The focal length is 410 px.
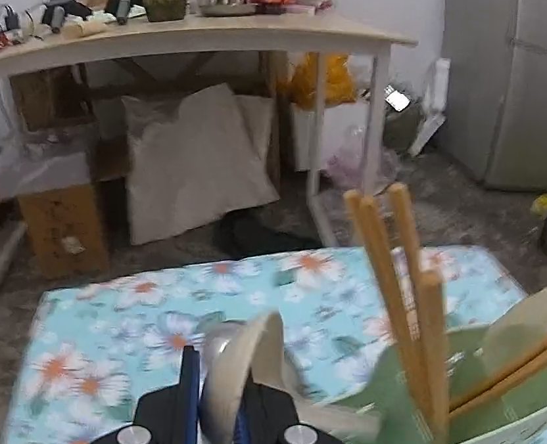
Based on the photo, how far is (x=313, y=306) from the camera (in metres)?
0.38

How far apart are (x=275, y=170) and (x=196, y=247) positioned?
1.530 ft

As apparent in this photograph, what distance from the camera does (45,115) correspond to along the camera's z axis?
1.38 meters

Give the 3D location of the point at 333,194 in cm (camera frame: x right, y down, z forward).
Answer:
(24.3, -11.4, 162.0)

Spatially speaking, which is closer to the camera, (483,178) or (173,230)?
(173,230)

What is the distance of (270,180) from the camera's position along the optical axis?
1.52 m

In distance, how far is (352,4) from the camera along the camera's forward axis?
6.146 feet

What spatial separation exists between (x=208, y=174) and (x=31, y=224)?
1.986 ft

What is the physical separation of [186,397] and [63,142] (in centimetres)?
115.0

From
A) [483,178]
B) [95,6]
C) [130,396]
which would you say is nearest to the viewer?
[130,396]

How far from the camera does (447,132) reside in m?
2.08

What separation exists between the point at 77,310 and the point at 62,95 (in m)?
1.43

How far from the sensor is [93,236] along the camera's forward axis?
1111mm

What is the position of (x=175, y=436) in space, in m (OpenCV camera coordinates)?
(-0.019, 0.044, 0.073)

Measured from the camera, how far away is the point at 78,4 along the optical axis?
1025 millimetres

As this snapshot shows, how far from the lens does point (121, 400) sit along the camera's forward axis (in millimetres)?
283

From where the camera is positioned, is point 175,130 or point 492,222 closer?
point 175,130

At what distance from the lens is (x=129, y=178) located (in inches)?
45.51

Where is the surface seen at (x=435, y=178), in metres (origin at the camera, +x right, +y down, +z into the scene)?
(0.804, -0.223, 1.885)

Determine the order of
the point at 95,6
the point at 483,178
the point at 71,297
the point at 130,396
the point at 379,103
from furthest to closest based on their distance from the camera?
the point at 483,178
the point at 95,6
the point at 379,103
the point at 71,297
the point at 130,396

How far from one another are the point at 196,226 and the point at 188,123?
14.29 inches

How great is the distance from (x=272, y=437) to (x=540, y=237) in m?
1.80

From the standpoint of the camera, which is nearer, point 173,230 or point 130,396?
point 130,396
